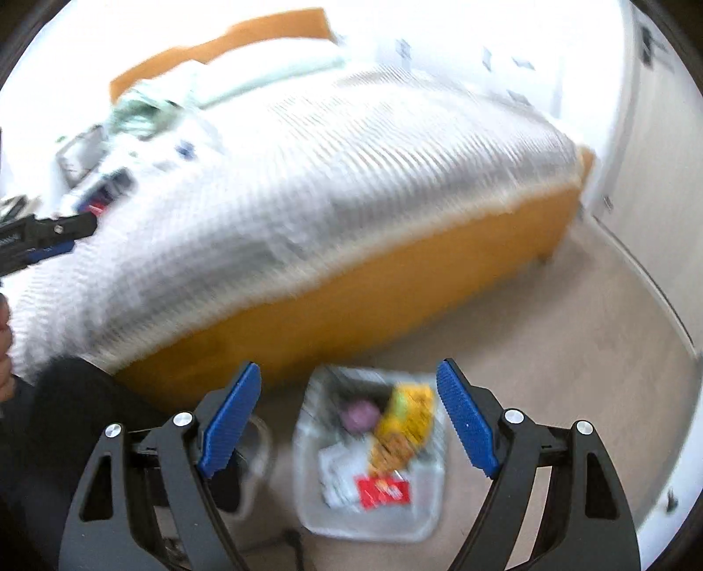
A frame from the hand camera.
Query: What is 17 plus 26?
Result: 43
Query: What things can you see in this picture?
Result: A bed with a pillow and patterned cover, a bin holding colorful packets and a purple round item, a door, and gripper fingers with blue pads.
Query: If I'm looking through this camera, how far away is the yellow packet at pixel x=404, y=426 in millimetres?
Result: It's roughly 381 mm from the lens.
Query: Is the bed at pixel x=307, y=185 at less than 600 mm from the camera? Answer yes or no.
Result: Yes
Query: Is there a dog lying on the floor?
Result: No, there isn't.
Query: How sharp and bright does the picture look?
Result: The room is brightly lit, with a washed-out wall and a soft, blurry background, while the gripper looks sharper.
